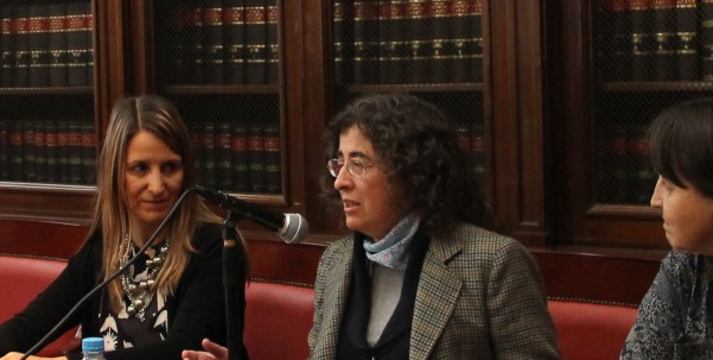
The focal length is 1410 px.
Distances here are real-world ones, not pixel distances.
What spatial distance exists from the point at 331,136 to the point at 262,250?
821 millimetres

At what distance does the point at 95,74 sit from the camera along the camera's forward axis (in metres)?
4.11

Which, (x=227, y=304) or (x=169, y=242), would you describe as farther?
(x=169, y=242)

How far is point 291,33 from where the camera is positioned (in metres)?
3.76

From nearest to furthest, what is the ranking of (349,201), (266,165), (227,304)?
1. (227,304)
2. (349,201)
3. (266,165)

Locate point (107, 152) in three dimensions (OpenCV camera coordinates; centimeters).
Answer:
(-53, -6, 296)

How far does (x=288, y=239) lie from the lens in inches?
82.4

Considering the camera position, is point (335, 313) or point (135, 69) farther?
point (135, 69)

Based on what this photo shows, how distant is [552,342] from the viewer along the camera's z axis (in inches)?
98.1

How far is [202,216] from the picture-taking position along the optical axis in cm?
295

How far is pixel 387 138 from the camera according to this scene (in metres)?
2.59

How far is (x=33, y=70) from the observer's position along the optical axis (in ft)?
14.2

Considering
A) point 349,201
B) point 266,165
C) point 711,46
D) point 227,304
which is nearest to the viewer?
point 227,304

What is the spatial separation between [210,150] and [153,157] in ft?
3.55

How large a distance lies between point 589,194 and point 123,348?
123cm

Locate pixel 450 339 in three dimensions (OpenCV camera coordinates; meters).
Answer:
(0.16, 0.28, 2.47)

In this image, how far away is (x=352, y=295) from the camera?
2.63 metres

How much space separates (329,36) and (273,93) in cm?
25

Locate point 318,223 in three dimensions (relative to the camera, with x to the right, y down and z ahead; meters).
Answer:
(-0.10, 0.12, 3.73)

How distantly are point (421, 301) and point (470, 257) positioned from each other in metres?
0.12

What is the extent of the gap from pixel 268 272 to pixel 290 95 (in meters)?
0.55

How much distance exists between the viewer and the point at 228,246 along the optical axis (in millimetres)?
2150

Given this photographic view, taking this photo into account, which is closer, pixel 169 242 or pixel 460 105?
pixel 169 242
